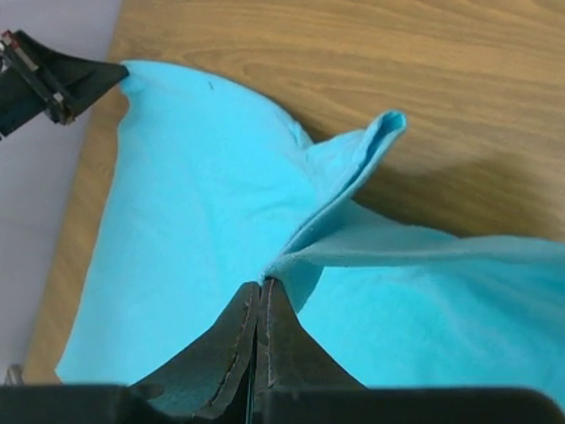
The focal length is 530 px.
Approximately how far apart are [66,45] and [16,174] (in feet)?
0.67

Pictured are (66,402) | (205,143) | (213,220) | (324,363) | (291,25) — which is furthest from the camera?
(205,143)

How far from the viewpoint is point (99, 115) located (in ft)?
2.37

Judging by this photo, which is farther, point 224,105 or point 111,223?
point 111,223

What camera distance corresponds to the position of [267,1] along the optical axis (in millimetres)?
460

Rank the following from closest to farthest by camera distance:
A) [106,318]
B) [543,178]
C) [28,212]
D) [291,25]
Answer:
[543,178], [291,25], [106,318], [28,212]

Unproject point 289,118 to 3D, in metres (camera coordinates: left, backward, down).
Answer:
(-0.005, -0.406, -0.072)

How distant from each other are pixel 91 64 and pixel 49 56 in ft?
0.15

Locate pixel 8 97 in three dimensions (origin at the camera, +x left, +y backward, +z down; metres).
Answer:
(0.288, -0.549, -0.120)

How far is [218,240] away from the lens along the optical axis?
1.488ft

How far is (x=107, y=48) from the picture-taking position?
0.79 meters

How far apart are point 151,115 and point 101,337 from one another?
0.27 m

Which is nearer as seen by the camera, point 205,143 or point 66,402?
point 66,402

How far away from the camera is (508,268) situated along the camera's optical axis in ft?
0.87

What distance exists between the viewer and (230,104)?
47.3 centimetres

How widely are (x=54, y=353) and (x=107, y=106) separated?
352 mm

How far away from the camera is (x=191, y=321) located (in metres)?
0.47

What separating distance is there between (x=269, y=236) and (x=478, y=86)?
18.5 centimetres

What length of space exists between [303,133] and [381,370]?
0.18 meters

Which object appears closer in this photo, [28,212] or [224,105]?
[224,105]

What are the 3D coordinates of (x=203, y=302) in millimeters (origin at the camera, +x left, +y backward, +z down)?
(71, -464, 81)

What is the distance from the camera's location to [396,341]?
1.012ft

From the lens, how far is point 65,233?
764 mm
